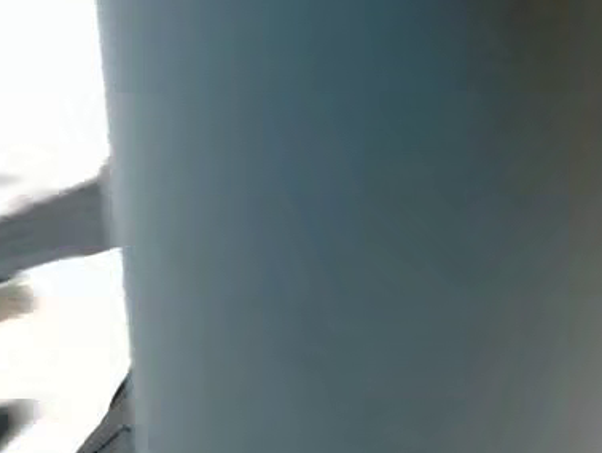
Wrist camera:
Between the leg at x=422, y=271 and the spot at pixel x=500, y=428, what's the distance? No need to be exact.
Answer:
~14 millimetres
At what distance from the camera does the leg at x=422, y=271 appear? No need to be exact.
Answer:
45 millimetres or so.
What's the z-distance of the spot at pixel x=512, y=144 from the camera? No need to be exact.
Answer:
Roughly 43 millimetres from the viewpoint.
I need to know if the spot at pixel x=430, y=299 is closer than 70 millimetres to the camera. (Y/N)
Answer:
Y
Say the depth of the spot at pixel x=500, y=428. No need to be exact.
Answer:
48 millimetres or so.
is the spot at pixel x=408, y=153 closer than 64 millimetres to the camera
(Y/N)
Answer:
Y
